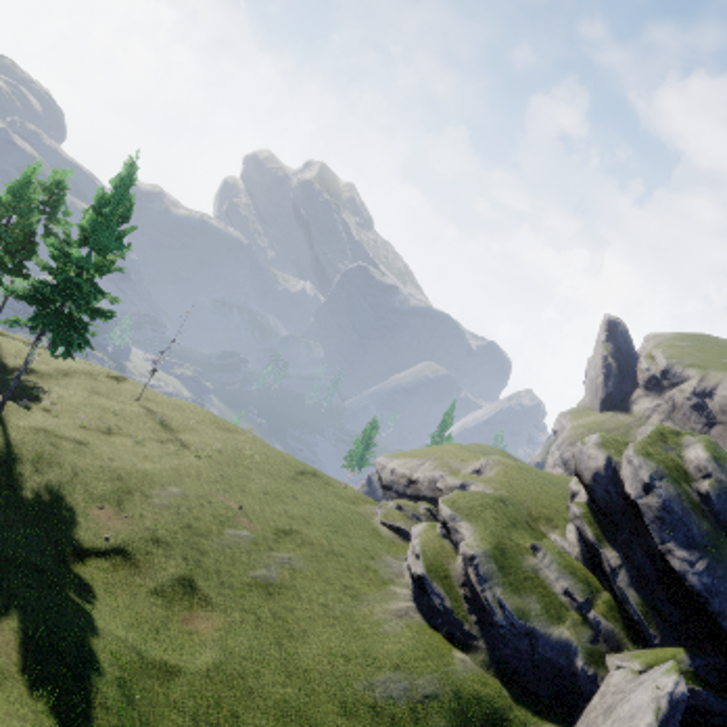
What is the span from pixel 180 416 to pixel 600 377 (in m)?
43.7

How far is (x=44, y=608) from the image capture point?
27.0 meters

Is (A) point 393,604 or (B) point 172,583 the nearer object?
(B) point 172,583

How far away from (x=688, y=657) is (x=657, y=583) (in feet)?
14.9

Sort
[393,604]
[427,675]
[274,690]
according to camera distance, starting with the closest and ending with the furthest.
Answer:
[274,690], [427,675], [393,604]

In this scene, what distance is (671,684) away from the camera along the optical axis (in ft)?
84.1

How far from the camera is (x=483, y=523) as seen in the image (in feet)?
130

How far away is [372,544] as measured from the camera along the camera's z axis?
146 feet

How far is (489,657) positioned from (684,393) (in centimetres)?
4119

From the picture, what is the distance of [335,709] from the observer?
29.1m

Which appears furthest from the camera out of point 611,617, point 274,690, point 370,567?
point 370,567

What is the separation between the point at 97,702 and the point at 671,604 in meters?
26.7

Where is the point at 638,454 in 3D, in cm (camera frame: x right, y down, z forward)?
(1555, 520, 3548)

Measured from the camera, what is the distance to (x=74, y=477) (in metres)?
37.1

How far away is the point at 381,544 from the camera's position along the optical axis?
148ft

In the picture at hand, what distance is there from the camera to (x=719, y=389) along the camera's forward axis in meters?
60.4

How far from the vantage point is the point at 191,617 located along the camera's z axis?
32086mm

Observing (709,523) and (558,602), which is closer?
(709,523)

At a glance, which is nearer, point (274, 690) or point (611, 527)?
point (274, 690)

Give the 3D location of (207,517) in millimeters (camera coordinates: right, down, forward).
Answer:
(-8265, 8667, 39481)

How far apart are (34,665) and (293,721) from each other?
10027 mm

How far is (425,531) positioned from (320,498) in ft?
36.1

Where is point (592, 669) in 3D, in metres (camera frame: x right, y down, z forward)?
(11.41, 15.21, 31.54)
